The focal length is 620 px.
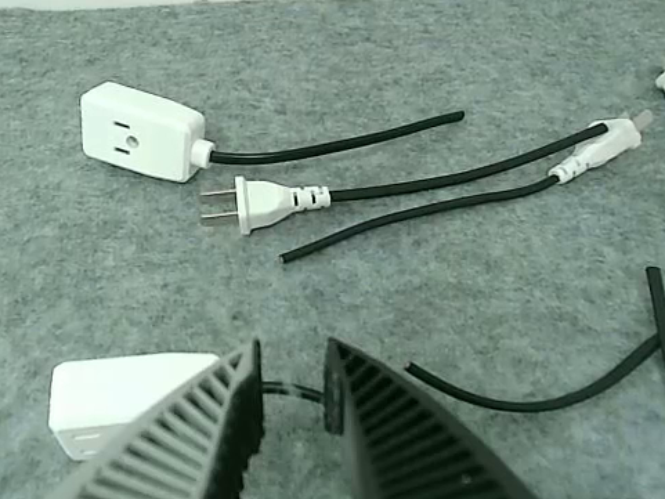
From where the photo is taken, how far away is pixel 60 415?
0.576 feet

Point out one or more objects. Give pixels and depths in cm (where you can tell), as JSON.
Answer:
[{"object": "thin black cord", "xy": [289, 390]}, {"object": "white boxy outlet socket", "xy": [114, 401], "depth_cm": 17.9}, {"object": "loose white two-prong plug", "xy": [260, 203], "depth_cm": 25.3}]

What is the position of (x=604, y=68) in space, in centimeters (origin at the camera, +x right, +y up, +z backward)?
(14.8, 9.8, -34.1)

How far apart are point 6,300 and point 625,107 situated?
29.9 cm

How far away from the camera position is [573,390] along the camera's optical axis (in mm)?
218

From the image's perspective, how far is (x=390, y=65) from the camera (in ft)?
1.101

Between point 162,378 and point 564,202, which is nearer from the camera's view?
point 162,378

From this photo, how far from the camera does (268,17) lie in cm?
36.1

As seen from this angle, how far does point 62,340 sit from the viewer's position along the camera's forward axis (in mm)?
223

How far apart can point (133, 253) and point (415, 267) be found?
0.113m

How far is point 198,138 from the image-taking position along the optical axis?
0.265 m

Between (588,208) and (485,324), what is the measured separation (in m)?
0.082

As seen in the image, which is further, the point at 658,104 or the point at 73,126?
the point at 658,104

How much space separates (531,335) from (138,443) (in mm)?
171

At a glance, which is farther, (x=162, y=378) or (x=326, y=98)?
(x=326, y=98)

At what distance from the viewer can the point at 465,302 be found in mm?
240

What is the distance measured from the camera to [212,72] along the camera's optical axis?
0.326 metres

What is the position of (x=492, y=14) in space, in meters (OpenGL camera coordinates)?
(0.095, 0.139, -0.371)
